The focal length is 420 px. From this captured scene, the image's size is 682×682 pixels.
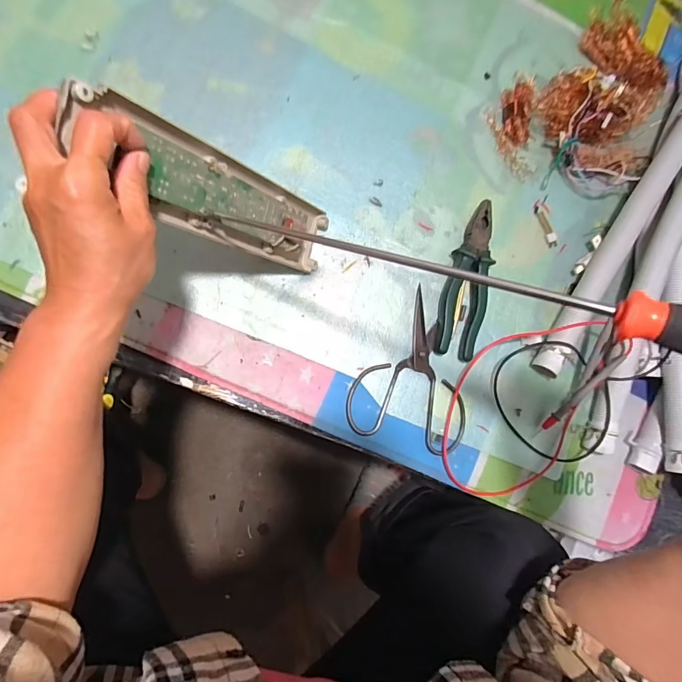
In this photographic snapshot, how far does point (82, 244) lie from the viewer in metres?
0.251

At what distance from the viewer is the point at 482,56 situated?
56.4 cm

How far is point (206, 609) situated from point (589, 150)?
35.68 inches

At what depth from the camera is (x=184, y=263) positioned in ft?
1.596

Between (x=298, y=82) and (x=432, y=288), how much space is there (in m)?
0.304

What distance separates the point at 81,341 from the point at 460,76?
0.559 metres

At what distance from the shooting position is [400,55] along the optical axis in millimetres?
543

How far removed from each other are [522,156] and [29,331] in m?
0.564

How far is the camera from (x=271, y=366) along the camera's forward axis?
483 millimetres

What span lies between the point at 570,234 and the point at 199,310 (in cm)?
48.6

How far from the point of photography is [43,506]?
0.251m

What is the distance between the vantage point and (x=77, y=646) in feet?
0.825

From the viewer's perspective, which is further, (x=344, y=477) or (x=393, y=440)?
(x=344, y=477)

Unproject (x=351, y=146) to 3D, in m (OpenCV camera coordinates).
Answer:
(0.014, -0.243, 0.522)

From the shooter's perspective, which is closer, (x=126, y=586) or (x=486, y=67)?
(x=126, y=586)

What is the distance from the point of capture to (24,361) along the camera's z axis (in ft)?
0.833

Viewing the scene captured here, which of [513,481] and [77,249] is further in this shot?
[513,481]

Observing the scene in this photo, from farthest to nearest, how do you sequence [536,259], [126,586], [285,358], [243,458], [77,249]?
[243,458], [536,259], [285,358], [126,586], [77,249]

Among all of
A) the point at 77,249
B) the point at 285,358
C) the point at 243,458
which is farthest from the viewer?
the point at 243,458

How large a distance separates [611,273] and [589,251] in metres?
0.053

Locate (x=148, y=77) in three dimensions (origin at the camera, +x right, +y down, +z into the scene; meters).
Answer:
(-0.231, -0.317, 0.502)

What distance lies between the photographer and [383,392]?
496 millimetres

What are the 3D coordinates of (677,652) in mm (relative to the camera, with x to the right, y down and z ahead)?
(197, 182, 244)
